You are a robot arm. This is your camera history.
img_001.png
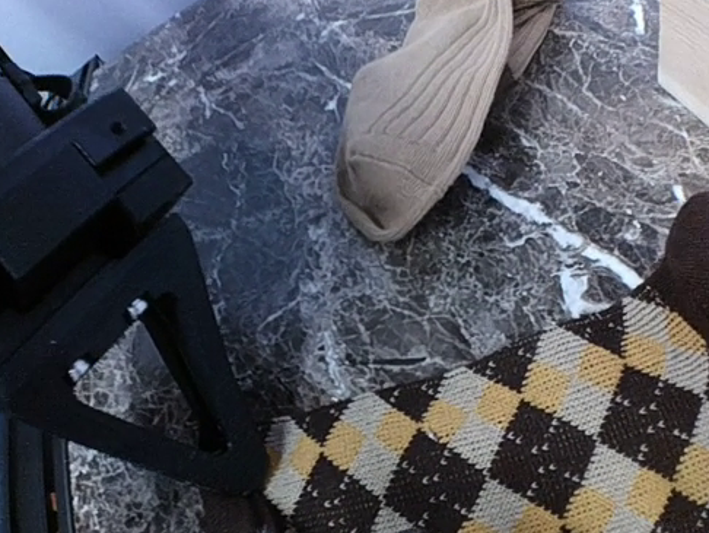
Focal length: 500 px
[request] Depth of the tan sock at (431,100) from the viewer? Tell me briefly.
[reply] Its depth is about 17.6 centimeters.
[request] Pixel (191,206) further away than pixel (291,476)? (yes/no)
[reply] Yes
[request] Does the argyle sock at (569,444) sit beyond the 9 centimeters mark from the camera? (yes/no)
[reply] Yes
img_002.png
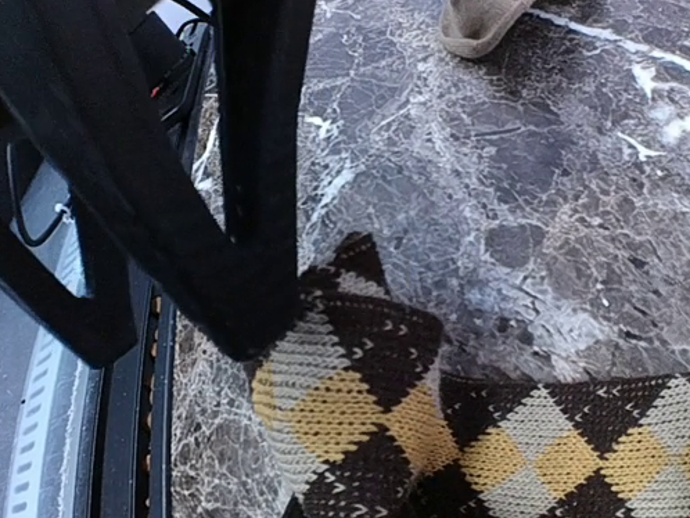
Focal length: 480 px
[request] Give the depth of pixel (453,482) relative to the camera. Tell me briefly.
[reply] Pixel (453,482) sits about 9.3 centimeters away.
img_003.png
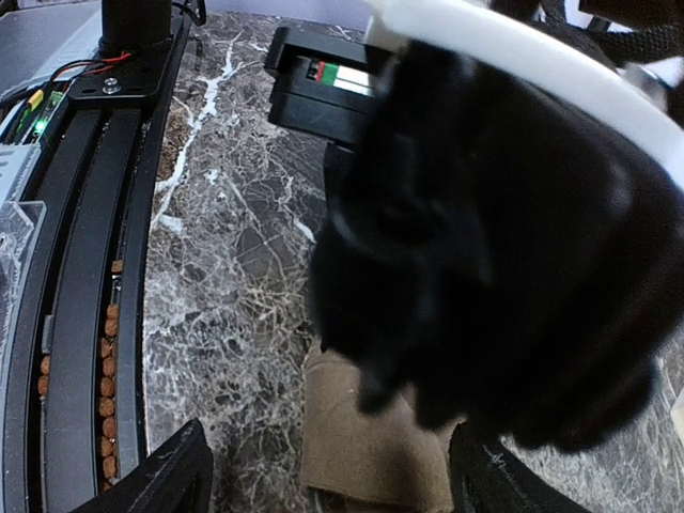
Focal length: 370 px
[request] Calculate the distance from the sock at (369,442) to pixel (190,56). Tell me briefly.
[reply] Just about 33.1 centimeters.
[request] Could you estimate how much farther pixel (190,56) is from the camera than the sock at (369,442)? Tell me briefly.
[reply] 17.7 centimeters.
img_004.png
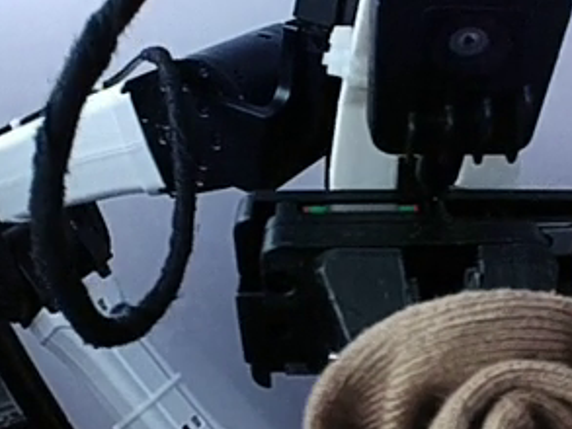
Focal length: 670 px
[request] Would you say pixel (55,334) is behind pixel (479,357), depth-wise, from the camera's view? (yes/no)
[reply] Yes
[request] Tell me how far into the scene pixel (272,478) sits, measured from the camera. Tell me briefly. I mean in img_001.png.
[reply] It's roughly 14.2 centimeters from the lens.
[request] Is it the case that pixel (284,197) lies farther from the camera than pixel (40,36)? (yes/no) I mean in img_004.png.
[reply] No
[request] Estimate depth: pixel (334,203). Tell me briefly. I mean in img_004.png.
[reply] That's 17.3 centimeters.
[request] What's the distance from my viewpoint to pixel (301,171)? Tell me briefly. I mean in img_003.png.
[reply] Its depth is about 22.0 centimeters.
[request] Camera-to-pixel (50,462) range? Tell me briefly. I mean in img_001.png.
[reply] It's about 18.5 centimeters away.
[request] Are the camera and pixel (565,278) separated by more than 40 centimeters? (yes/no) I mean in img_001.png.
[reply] No
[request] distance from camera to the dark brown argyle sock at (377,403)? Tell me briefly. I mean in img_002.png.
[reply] Depth: 7.8 centimeters.
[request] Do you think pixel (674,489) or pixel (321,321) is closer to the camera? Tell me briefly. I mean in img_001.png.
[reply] Closer: pixel (674,489)
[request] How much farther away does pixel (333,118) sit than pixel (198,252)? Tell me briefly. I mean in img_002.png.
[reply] Estimated 15.1 centimeters.
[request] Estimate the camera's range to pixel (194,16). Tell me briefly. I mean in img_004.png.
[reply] Looks like 58.7 centimeters.
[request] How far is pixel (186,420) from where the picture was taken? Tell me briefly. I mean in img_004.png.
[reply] It's 45.4 centimeters away.
